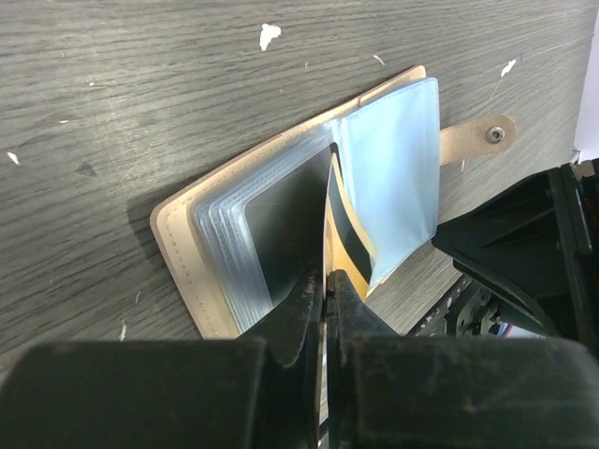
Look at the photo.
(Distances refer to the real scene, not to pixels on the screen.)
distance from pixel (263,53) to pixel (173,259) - 0.073 meters.
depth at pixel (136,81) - 0.110 meters.
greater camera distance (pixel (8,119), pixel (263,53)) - Pixel (263,53).
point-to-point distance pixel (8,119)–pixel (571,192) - 0.200 meters.
